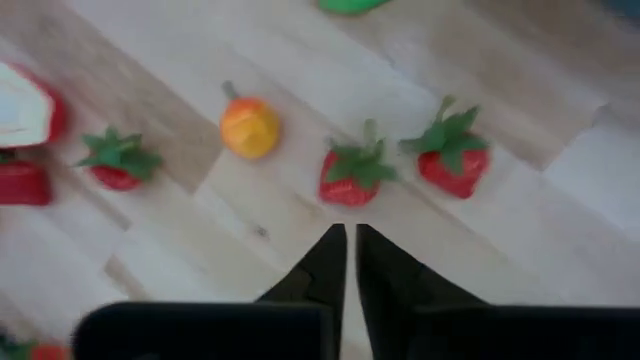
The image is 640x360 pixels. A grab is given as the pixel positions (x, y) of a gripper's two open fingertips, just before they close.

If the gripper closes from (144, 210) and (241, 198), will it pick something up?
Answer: No

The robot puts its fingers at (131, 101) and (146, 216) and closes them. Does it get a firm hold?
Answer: Yes

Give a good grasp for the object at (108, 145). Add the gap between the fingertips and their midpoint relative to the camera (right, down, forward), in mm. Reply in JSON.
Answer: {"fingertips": [[101, 206], [167, 111]], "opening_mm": 80, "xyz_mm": [-118, -12, 204]}

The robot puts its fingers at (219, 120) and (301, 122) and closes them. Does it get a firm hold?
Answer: Yes

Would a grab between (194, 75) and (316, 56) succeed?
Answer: No

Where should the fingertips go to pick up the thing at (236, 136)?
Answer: [[252, 175], [266, 82]]

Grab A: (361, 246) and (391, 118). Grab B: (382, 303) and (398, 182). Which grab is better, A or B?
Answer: A

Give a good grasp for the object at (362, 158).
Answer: [[351, 220], [358, 133]]

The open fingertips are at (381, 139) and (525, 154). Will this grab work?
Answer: Yes

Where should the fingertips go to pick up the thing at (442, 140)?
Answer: [[401, 137], [504, 164]]

